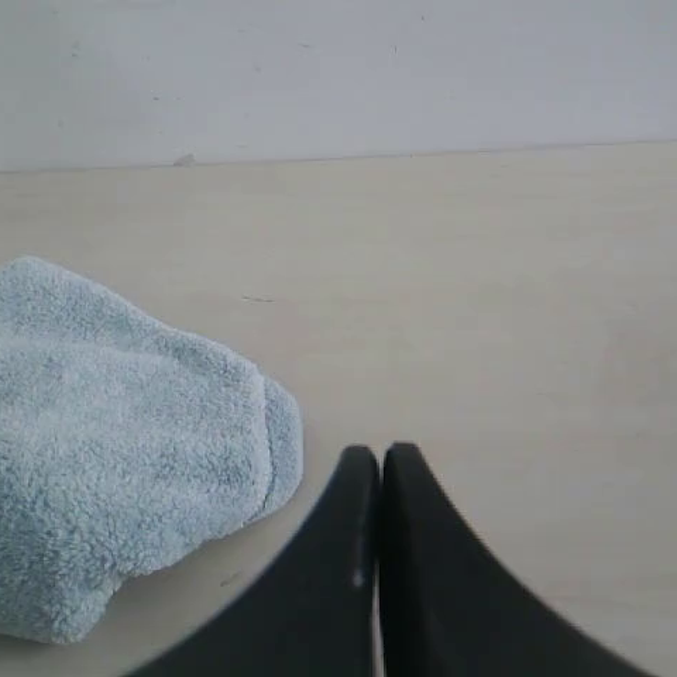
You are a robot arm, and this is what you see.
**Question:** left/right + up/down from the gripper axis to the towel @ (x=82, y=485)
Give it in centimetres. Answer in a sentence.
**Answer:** It's 10.7cm left and 7.6cm down in the gripper's frame.

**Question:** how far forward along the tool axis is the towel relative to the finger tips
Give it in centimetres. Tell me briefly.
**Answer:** 11.4cm more.

